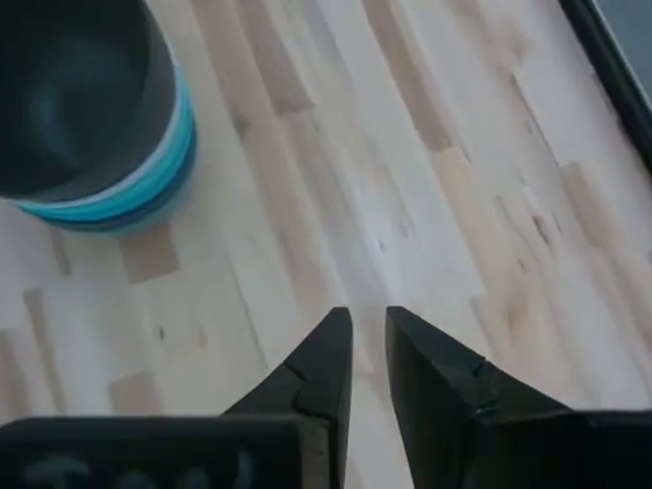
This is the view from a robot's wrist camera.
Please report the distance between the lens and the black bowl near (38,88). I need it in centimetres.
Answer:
31.9 cm.
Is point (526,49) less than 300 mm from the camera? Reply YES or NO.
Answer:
NO.
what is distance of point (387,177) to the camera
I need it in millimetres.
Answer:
439 mm.
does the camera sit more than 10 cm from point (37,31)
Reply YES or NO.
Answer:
YES.
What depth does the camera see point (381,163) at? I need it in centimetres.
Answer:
44.2 cm.
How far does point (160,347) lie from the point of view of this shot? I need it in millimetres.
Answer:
382 mm.
